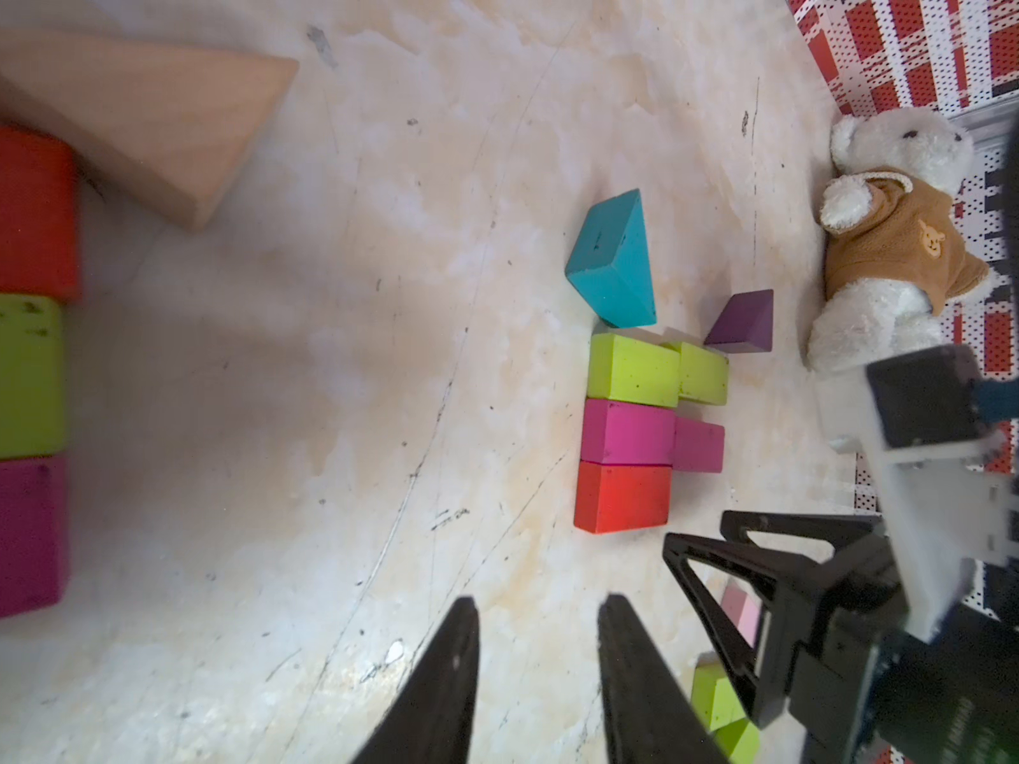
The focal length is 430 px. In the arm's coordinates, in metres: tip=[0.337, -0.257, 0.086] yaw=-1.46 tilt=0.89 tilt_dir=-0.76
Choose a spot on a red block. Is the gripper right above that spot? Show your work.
Red block: at (27, 232)
Going straight down, the gripper lands at: (394, 545)
Error right in the image ≈ -0.083 m
Error up in the image ≈ 0.077 m
Image right, in the arm's axes = (cos(yaw), sin(yaw)) = (cos(-1.46), sin(-1.46)) = (0.111, -0.994)
Image up, in the arm's axes = (-sin(yaw), cos(yaw)) = (0.994, 0.111)
Move = error right × image right + error up × image up = -0.083 × (0.111, -0.994) + 0.077 × (0.994, 0.111) = (0.067, 0.091) m
New position = tip + move = (0.337, -0.257) + (0.067, 0.091) = (0.404, -0.166) m
Distance to move = √(0.067² + 0.091²) = 0.113 m
Lined up (within 0.02 m)? 0.113 ≥ 0.02, so no
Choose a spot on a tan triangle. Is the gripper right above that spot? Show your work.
Tan triangle: at (158, 113)
Going straight down, the gripper lands at: (394, 545)
Error right in the image ≈ -0.065 m
Error up in the image ≈ 0.099 m
Image right, in the arm's axes = (cos(yaw), sin(yaw)) = (cos(-1.46), sin(-1.46)) = (0.111, -0.994)
Image up, in the arm's axes = (-sin(yaw), cos(yaw)) = (0.994, 0.111)
Move = error right × image right + error up × image up = -0.065 × (0.111, -0.994) + 0.099 × (0.994, 0.111) = (0.091, 0.076) m
New position = tip + move = (0.337, -0.257) + (0.091, 0.076) = (0.428, -0.181) m
Distance to move = √(0.091² + 0.076²) = 0.119 m
Lined up (within 0.02 m)? 0.119 ≥ 0.02, so no
